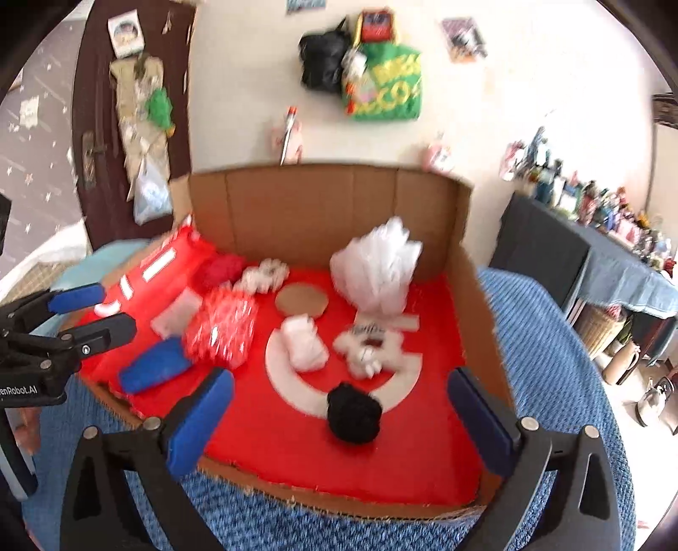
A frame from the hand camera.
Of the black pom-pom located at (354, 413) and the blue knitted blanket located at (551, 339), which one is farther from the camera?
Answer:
the blue knitted blanket
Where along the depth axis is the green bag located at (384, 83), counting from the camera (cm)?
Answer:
77.8 centimetres
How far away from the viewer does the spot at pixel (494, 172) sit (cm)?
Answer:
101.3 centimetres
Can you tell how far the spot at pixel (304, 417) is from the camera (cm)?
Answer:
16.9 centimetres
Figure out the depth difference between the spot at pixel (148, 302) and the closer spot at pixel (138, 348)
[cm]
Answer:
3.8 centimetres
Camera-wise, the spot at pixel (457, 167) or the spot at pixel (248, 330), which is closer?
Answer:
the spot at pixel (248, 330)
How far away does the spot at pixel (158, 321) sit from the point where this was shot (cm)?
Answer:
23.0 centimetres
